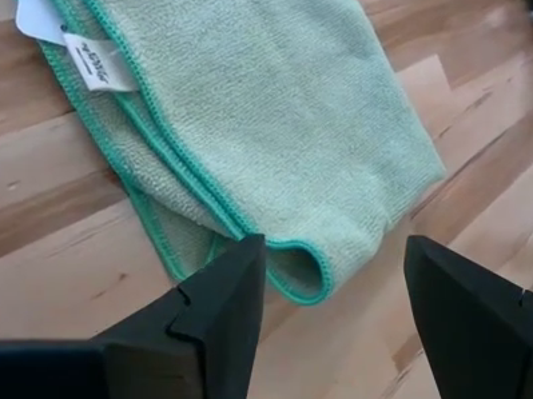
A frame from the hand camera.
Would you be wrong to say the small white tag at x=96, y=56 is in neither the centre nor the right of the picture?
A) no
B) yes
A) no
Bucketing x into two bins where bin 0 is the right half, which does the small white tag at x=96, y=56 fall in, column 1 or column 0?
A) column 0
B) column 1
B) column 1
